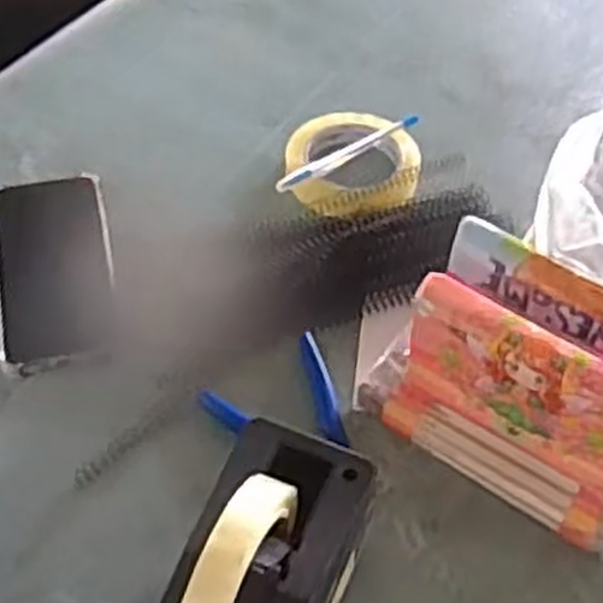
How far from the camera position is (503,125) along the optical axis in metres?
0.80

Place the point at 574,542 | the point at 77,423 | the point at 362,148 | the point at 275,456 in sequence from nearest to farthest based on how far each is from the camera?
the point at 275,456
the point at 574,542
the point at 77,423
the point at 362,148

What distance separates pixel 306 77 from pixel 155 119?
0.498 ft

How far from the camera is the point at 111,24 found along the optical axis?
0.86 metres

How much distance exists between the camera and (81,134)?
0.77 meters

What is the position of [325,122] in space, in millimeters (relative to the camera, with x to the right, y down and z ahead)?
(20, -152, 779)

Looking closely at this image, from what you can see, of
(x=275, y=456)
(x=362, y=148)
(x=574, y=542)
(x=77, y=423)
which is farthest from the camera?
(x=362, y=148)

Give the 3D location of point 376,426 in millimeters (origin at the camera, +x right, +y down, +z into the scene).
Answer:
(50, 82, 613)

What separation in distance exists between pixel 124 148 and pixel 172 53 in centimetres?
13.2

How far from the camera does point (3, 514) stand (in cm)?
57.6

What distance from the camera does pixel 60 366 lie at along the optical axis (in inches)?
24.99

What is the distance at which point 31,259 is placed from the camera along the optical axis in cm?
67.9

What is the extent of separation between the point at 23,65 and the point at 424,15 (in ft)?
1.29

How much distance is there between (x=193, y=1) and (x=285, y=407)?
0.47 meters

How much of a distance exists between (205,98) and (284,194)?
155 millimetres

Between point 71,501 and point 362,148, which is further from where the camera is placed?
point 362,148

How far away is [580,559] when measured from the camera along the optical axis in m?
0.56

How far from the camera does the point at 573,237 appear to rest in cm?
60.4

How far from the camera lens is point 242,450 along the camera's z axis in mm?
499

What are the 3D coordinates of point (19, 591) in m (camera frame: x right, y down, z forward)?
(-0.158, 0.163, 0.546)

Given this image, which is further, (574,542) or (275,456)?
(574,542)

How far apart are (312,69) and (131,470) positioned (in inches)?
17.34
